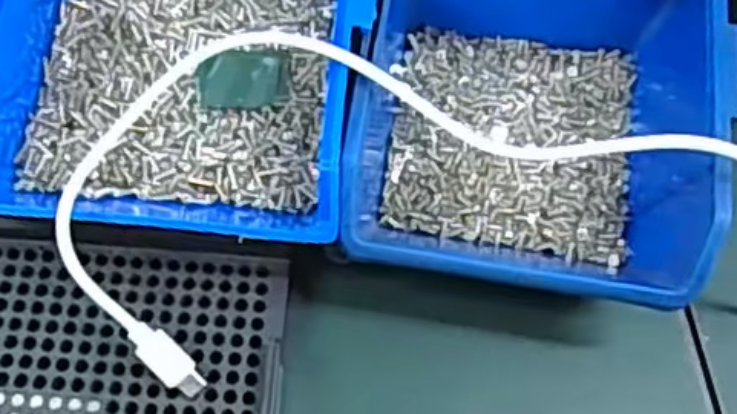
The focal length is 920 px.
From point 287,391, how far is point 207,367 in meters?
0.03

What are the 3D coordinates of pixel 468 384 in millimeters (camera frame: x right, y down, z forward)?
(33, 58, 306)

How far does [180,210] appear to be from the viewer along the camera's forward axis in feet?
0.99

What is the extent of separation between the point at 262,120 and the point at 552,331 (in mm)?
122

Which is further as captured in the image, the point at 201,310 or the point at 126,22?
the point at 126,22

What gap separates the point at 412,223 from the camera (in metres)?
0.31

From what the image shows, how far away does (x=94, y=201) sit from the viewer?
0.29 metres

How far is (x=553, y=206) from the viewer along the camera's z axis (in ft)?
1.05

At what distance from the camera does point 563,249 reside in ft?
1.02

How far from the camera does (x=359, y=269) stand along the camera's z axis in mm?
320

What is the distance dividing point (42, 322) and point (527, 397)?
0.16 m

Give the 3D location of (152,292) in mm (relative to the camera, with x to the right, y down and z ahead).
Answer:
(-70, 28, 296)

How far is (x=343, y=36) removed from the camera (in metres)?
0.28

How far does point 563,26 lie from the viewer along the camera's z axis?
346 mm

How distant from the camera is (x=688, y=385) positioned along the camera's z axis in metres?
0.31

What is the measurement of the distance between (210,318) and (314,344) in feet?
0.12

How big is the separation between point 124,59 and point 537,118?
0.490ft

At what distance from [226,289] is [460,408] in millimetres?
86

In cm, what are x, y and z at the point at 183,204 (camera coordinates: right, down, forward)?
(-6.2, -0.1, 30.2)
